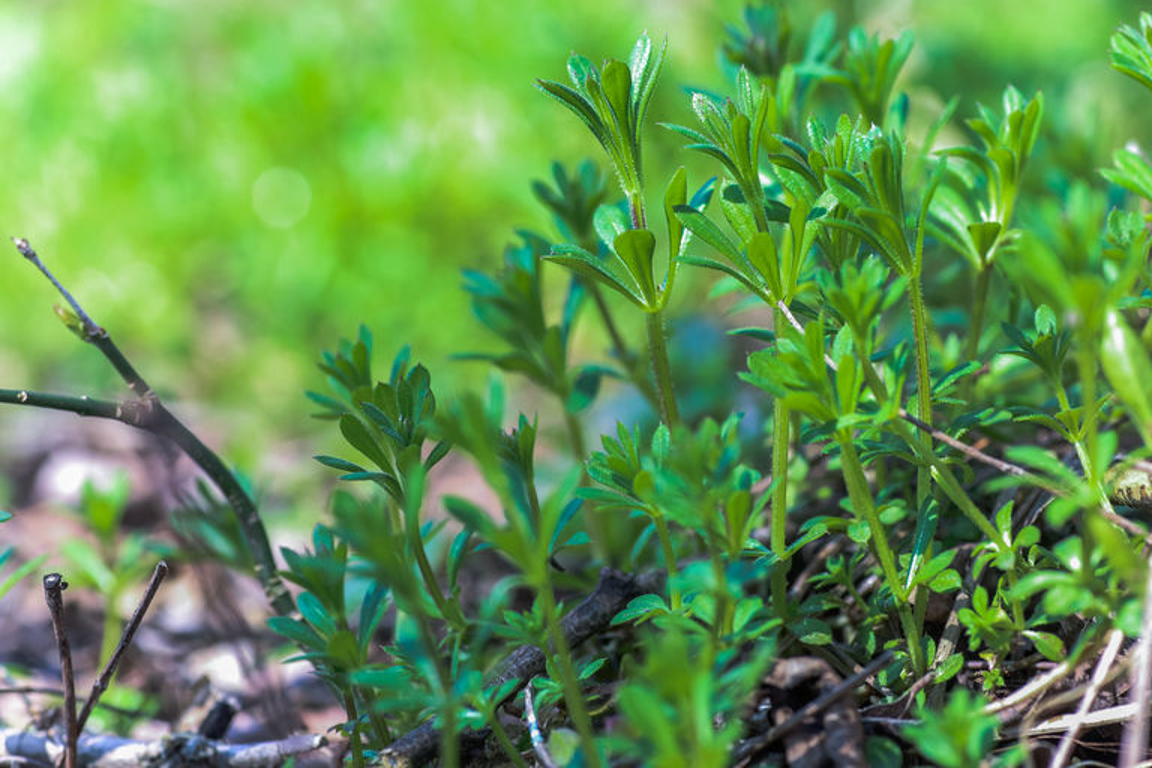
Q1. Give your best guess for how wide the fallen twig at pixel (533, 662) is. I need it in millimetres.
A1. Roughly 6 millimetres.

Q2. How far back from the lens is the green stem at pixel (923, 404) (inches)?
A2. Around 11.0 inches.

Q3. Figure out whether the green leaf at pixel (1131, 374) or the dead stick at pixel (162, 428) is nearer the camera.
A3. The green leaf, by the look of it.

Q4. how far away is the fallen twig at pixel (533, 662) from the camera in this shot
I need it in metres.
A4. 0.299 metres, roughly.

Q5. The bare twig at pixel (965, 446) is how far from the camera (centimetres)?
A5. It's about 26.7 centimetres away.

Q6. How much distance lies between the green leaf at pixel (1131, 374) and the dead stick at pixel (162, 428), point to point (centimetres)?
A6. About 17.8 centimetres apart.

